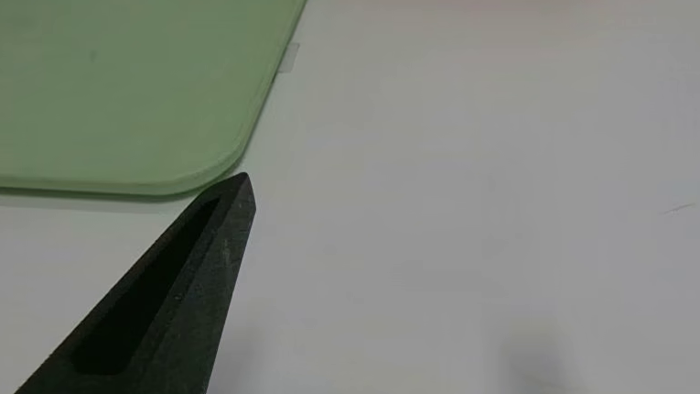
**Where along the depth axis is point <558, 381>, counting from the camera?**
0.186m

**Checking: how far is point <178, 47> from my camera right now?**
0.351m

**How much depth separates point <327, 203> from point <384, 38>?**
0.097m

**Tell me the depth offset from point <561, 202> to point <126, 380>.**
-0.172m

